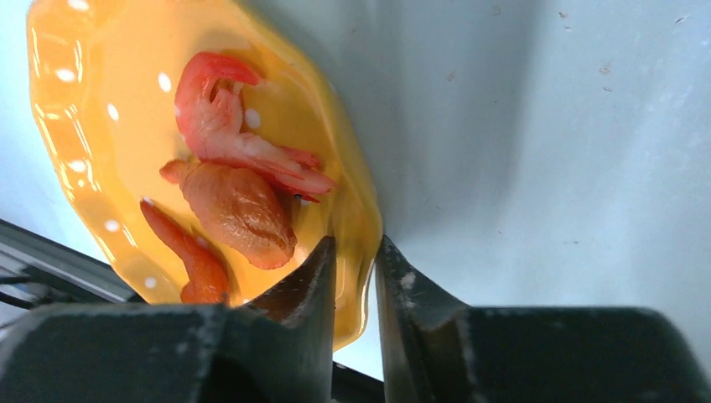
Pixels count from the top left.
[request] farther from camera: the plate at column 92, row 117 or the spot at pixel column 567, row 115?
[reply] The plate at column 92, row 117.
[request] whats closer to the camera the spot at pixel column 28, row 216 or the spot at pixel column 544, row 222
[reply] The spot at pixel column 544, row 222.
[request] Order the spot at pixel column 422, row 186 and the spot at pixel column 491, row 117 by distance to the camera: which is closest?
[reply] The spot at pixel column 491, row 117.
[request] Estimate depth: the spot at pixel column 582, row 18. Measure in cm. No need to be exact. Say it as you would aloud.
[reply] Nine centimetres.
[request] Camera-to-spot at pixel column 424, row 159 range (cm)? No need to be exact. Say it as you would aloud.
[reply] Twelve centimetres.
